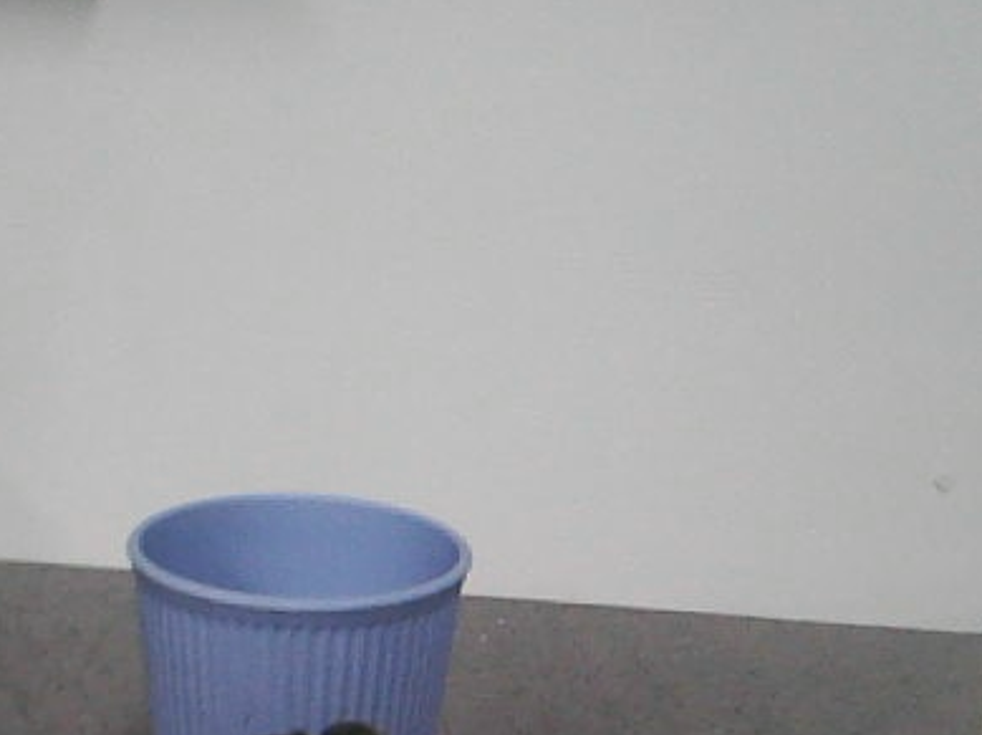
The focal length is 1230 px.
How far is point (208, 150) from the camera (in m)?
0.54
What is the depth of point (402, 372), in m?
0.56
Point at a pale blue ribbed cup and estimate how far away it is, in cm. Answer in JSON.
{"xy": [296, 612], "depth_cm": 25.7}
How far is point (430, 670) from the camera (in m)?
0.28
